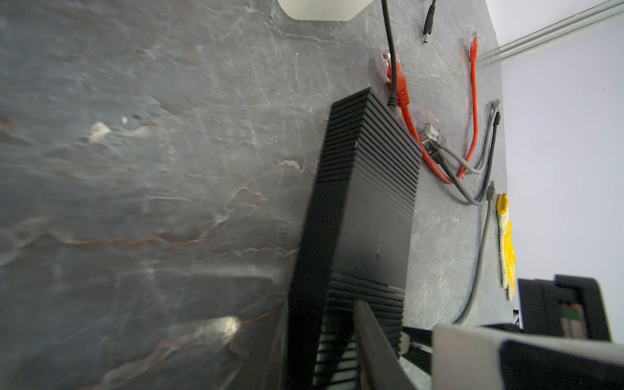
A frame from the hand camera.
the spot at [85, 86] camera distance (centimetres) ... 6.4
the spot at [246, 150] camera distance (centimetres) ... 9.6
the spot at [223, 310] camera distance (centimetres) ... 8.6
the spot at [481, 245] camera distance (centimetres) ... 35.7
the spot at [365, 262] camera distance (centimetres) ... 10.7
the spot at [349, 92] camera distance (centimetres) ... 14.7
